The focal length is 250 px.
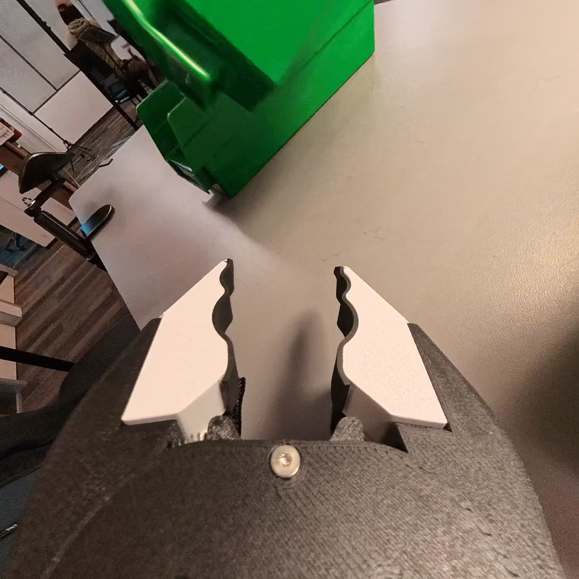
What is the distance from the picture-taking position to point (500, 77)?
215 mm

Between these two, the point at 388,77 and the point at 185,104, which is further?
the point at 388,77

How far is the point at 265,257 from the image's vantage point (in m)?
0.23

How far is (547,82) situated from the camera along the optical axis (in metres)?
0.19

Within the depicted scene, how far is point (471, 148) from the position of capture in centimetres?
19.4

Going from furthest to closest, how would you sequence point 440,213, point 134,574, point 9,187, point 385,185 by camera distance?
point 9,187 → point 385,185 → point 440,213 → point 134,574

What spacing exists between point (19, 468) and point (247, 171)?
40.2 centimetres

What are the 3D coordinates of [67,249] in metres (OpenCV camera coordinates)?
(-2.533, -0.462, 2.847)

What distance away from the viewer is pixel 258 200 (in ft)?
0.91

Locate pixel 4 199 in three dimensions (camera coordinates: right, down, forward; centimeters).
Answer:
(-307.0, -96.7, 267.1)

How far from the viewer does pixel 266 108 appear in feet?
0.87

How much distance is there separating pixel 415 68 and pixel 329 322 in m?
0.29

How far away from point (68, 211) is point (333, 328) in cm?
398.9

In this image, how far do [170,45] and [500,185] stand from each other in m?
0.21

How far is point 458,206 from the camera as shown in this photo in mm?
176

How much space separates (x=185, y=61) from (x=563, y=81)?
265 millimetres

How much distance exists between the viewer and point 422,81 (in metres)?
0.25

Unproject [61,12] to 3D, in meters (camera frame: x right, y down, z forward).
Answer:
(-2.400, -2.924, 2.615)

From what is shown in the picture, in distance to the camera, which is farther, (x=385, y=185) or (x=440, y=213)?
(x=385, y=185)

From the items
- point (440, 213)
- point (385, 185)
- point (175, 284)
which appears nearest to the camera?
point (440, 213)

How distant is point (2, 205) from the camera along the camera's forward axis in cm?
268.9

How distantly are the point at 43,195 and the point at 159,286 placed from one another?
428 mm

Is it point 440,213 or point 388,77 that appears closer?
point 440,213
